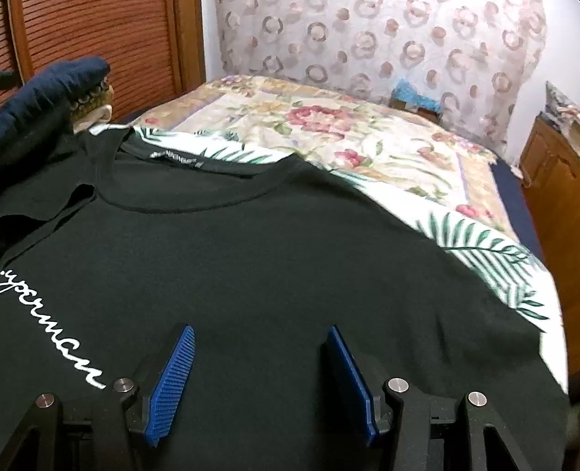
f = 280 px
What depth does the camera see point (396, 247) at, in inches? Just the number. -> 7.3
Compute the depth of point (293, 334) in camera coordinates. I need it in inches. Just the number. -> 5.3
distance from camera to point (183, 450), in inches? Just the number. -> 3.4
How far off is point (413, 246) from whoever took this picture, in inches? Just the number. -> 7.3
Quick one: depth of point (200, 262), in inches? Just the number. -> 6.4
